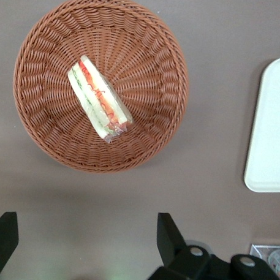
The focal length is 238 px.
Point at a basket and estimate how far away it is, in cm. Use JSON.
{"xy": [154, 45], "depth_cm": 38.9}
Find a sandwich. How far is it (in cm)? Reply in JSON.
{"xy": [100, 100], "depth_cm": 35.5}
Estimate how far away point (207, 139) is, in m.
0.470
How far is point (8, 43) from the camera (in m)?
0.430
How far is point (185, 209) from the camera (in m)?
0.524
